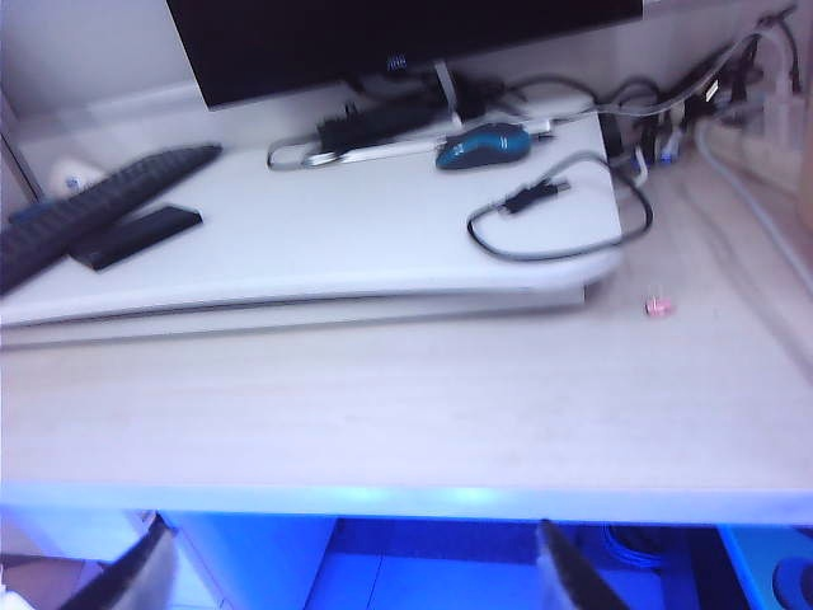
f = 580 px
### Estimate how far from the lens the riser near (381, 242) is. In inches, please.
18.6 in.

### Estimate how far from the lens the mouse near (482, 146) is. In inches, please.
21.8 in.

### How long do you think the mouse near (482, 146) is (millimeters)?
91 mm.

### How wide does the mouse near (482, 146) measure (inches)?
1.5 in.

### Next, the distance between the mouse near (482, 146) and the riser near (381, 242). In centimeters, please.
15.8 cm.

